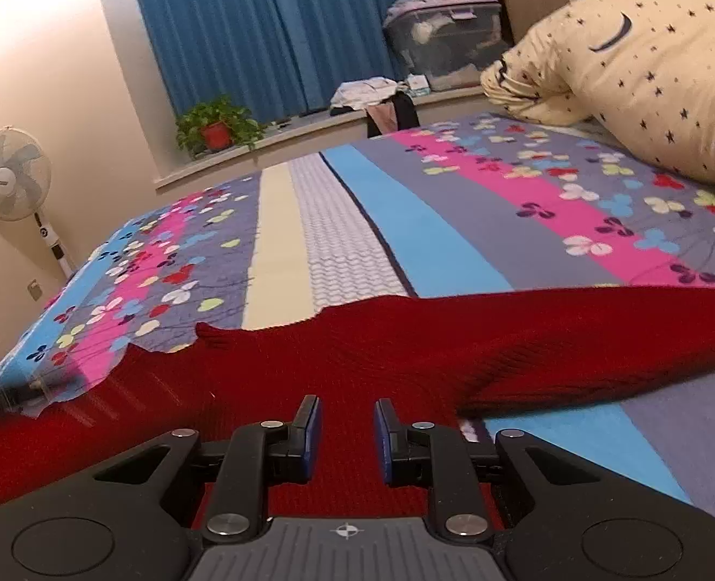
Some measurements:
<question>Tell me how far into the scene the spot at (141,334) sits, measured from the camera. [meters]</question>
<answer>Its depth is about 0.529m.</answer>
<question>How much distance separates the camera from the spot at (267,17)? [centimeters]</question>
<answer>About 194.5cm from the camera.</answer>
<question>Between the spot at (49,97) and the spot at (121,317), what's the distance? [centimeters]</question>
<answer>167.8cm or so.</answer>
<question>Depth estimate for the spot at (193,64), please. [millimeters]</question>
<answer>Maybe 2007mm.</answer>
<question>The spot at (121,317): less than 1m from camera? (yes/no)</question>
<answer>yes</answer>
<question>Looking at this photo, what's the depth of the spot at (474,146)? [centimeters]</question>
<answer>The depth is 98.0cm.</answer>
